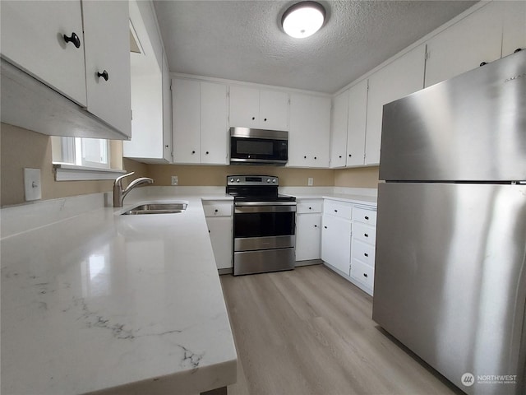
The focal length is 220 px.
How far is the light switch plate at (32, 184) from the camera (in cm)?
81.1
